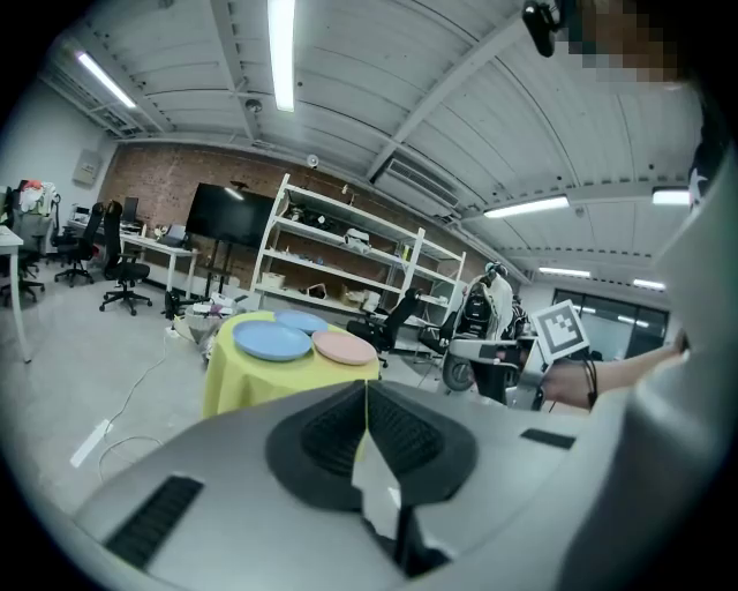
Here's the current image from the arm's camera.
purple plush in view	False.
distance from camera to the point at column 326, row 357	0.549 m.
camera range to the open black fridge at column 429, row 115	No open black fridge visible.
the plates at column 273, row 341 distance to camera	0.519 m.
